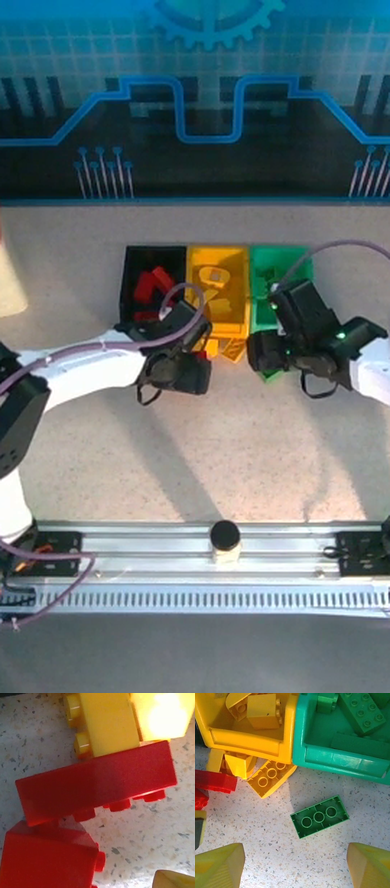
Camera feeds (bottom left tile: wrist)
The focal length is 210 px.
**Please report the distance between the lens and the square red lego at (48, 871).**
Around 8.6 cm

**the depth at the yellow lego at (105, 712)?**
Around 8.3 cm

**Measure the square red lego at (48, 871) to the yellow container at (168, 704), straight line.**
Around 8.7 cm

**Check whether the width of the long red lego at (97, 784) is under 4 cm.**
Yes

